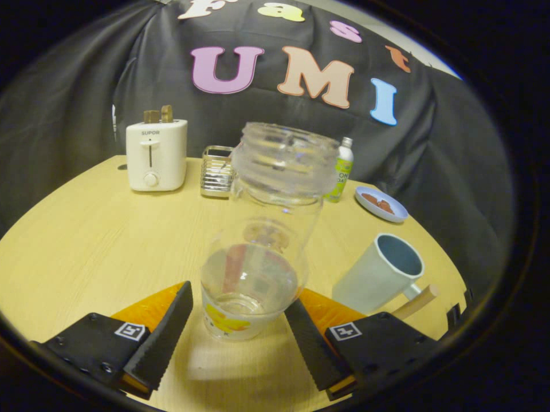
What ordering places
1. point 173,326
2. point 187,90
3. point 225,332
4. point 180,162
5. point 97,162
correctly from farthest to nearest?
point 187,90 → point 97,162 → point 180,162 → point 225,332 → point 173,326

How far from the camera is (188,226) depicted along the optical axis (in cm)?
27.1

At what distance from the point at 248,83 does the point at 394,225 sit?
76.7 cm

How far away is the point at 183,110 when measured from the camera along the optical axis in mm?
595

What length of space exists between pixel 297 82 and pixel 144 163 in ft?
2.312

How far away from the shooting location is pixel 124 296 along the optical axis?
0.411 feet

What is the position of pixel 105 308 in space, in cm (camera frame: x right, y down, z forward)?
(-16.5, 11.9, 10.0)

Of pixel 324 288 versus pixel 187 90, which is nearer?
pixel 324 288

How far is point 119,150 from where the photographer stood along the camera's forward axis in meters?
0.564

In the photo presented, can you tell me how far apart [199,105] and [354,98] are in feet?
2.284

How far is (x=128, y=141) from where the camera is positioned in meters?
0.240

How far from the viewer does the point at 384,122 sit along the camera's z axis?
2.476 feet

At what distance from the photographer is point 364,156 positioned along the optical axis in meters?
0.829

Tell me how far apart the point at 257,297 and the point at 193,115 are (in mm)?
778

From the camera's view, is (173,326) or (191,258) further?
(191,258)

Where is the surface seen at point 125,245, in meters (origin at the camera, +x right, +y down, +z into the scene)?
(-0.198, 0.061, 0.189)

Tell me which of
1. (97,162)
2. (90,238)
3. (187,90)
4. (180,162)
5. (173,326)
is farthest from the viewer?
(187,90)

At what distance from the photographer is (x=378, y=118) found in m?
0.744

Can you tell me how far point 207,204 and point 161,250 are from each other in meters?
0.153

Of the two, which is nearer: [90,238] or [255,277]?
[255,277]

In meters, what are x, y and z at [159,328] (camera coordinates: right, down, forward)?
(-0.055, 0.072, 0.062)

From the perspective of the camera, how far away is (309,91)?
65.1 centimetres
